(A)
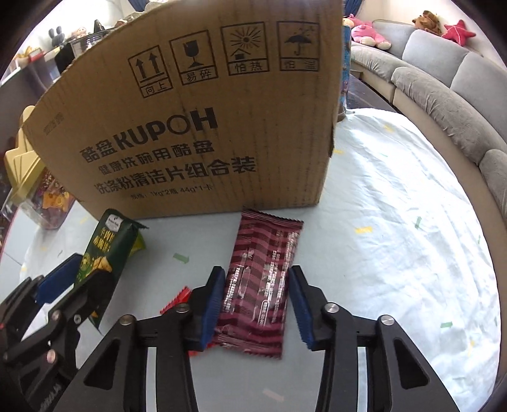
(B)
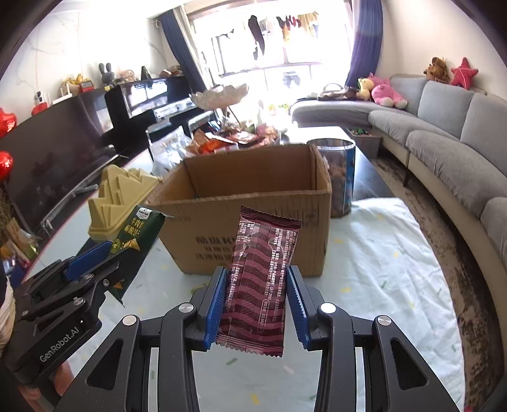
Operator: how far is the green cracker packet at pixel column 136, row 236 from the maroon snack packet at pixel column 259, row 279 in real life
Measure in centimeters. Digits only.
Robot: 10.4
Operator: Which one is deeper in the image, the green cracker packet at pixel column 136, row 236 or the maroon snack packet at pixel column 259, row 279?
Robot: green cracker packet
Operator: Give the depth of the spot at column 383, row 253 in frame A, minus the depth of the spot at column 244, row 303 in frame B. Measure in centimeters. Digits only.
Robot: 2.5
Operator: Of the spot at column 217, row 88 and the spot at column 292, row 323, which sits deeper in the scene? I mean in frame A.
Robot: spot at column 292, row 323
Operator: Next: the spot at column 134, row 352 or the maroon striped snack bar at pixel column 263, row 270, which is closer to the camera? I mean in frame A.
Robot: spot at column 134, row 352
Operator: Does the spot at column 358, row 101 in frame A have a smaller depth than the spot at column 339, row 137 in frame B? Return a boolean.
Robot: true
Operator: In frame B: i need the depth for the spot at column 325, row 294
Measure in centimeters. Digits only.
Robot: 24.8
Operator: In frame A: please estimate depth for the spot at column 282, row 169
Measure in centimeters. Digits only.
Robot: 11.7
